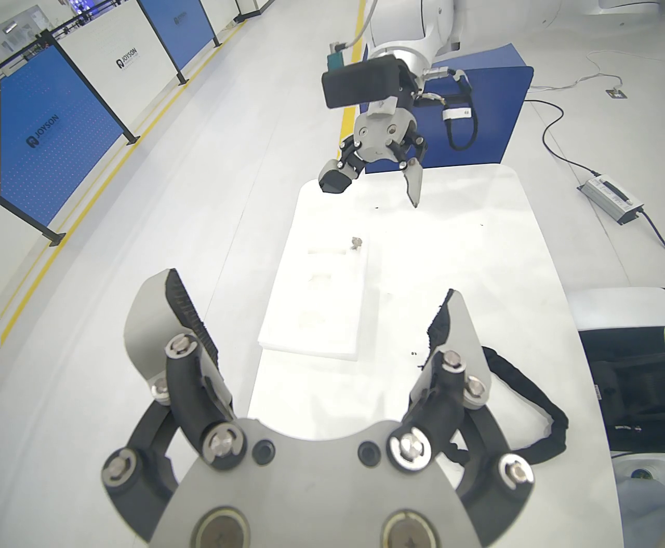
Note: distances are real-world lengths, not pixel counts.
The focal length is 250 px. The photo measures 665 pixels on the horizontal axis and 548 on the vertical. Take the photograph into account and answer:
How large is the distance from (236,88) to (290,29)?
192.0 cm

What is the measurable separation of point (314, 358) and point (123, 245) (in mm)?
2070

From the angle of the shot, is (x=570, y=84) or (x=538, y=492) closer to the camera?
(x=538, y=492)

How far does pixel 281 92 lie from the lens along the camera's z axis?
2564 mm

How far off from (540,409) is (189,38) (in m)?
5.621

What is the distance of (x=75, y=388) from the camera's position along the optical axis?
128.8 cm

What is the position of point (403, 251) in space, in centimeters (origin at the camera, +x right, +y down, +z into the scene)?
(20.1, -6.3, 58.4)

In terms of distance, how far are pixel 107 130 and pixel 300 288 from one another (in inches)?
135.85

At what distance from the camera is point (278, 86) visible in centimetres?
267.7

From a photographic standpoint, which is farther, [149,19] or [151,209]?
[149,19]

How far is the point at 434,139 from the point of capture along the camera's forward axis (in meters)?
0.688

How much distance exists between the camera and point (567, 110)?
1.565 meters

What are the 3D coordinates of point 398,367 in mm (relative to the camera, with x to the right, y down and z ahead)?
(147, 164, 456)

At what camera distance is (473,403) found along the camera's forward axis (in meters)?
0.074

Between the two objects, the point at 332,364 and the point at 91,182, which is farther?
the point at 91,182

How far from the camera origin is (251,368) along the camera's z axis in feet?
3.705

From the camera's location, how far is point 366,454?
0.190ft

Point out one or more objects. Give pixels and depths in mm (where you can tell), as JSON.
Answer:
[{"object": "blue cabinet", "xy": [499, 119], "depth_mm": 609}, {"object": "power brick", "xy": [614, 193]}]
